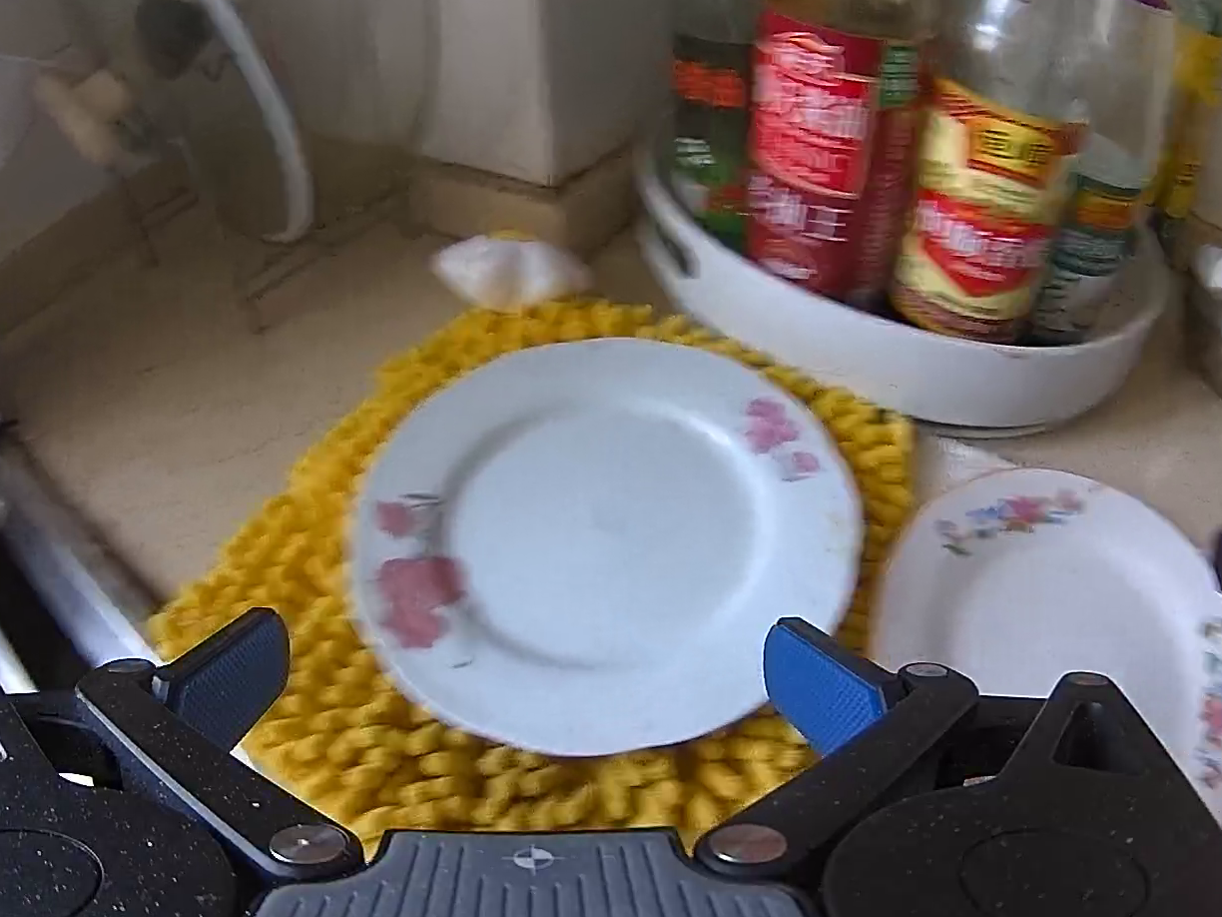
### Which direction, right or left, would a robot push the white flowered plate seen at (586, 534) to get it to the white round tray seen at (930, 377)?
Right

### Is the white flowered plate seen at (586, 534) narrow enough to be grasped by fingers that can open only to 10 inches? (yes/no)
Yes

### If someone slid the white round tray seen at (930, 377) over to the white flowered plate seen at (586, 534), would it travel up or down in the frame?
Down

